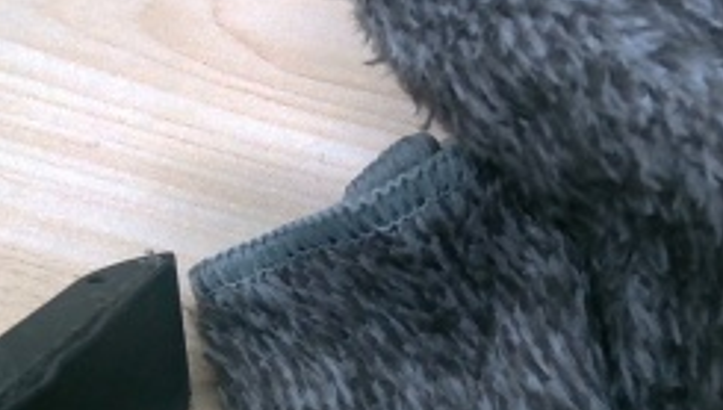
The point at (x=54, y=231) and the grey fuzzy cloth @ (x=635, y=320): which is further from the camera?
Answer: point at (x=54, y=231)
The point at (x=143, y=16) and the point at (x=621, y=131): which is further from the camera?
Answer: point at (x=143, y=16)
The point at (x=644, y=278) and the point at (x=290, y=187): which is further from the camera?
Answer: point at (x=290, y=187)
